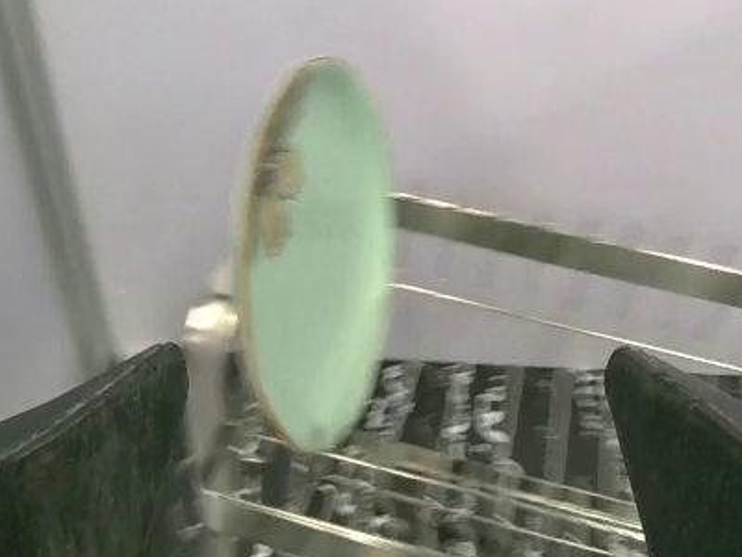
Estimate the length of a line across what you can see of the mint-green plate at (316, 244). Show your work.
Physical size ≈ 18.4 cm
Edge pixels: (300, 448), (326, 60)
Apparent size = √((326 − 300)² + (448 − 60)²) = 389 px
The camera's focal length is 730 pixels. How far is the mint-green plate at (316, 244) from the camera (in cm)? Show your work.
Distance = focal length × physical size / apparent size = 730 × 18.4 / 389 = 34.5 cm
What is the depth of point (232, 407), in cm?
33.5
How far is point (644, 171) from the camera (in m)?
0.689
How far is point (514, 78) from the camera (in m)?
0.614
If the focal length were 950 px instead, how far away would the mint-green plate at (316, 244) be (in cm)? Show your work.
Distance = focal length × physical size / apparent size = 950 × 18.4 / 389 = 44.9 cm
